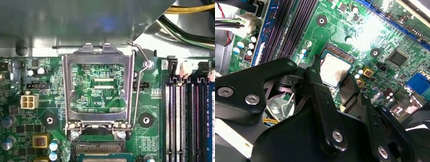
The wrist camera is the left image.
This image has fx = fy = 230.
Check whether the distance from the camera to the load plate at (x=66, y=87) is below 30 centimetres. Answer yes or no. yes
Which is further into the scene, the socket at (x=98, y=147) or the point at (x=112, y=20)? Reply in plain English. The socket at (x=98, y=147), it's more distant.
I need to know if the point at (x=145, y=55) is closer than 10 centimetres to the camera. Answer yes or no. no
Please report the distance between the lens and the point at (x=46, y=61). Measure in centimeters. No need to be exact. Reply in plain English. 18 centimetres or so.
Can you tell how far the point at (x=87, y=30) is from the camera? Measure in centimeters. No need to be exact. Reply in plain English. Approximately 12 centimetres.
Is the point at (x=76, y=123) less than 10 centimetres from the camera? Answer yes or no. no
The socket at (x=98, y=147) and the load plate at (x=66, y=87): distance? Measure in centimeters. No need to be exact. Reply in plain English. Best guess: 5 centimetres.
